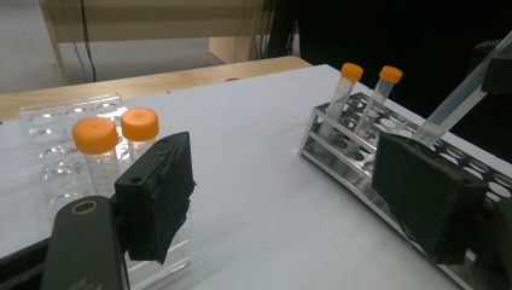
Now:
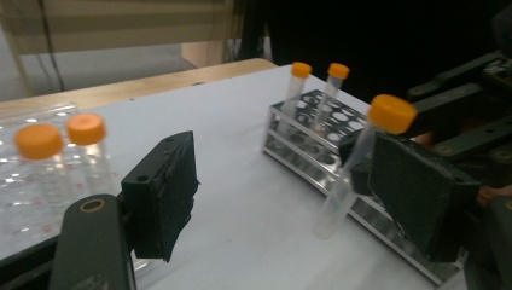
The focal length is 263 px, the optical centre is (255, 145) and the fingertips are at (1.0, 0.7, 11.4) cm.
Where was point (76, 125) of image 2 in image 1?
[131, 119]
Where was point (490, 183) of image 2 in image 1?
out of view
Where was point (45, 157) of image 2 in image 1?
[101, 152]
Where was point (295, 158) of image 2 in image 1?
[333, 163]
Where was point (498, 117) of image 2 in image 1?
out of view
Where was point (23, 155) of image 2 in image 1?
[78, 148]
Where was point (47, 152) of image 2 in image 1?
[104, 147]
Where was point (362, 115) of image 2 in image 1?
[412, 123]
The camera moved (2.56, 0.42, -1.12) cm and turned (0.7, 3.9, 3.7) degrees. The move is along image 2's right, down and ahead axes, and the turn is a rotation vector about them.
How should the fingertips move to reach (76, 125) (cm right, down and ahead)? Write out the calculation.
Same point in image 1: (131, 119)
Lens distortion: small
Corrected for the turn = (131, 119) rotated by (-0.7, -3.9, -3.7) degrees = (107, 130)
Parallax in x = 107 − 76 = 31 px
Pixels from centre = 107 − 255 = -148 px
Depth = (focal length × move right − pixels from centre × move ahead) ÷ parallax = (263 × 2.56 − (-148) × (-1.12)) ÷ 31 = (673.28 − 165.76) ÷ 31 = 507.52 ÷ 31 = 16.4 cm
Right of the camera = (x − centre x) × depth ÷ focal length = (76 − 255) × 16.4 ÷ 263 = -11.2 cm
Down from the camera = (y − centre y) × depth ÷ focal length = (125 − 145) × 16.4 ÷ 263 = -1.2 cm
Offset = (right, down, depth) − fingertips = (-11.2, -1.2, 16.4) − (1.0, 0.7, 11.4) = (-12.2, -1.9, 5.0) cm
Between the fingers? no
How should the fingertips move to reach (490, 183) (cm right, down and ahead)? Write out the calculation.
Same point in image 1: out of view, so can't triangulate
Depth ≈ 13.0 cm
Right of the camera = (x − centre x) × depth ÷ focal length = (490 − 255) × 13.0 ÷ 263 = 11.6 cm
Down from the camera = (y − centre y) × depth ÷ focal length = (183 − 145) × 13.0 ÷ 263 = 1.9 cm
Offset = (right, down, depth) − fingertips = (11.6, 1.9, 13.0) − (1.0, 0.7, 11.4) = (10.6, 1.2, 1.6) cm
Between the fingers? no
